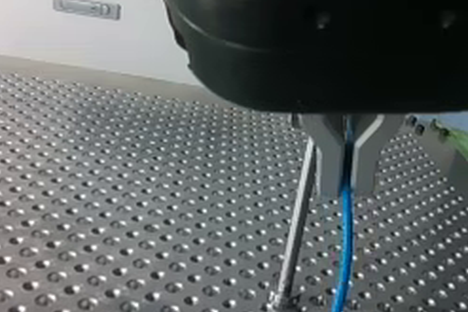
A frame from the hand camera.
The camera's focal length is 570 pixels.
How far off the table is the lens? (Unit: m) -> 0.190 m.
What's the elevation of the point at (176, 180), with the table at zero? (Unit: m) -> 0.000 m.
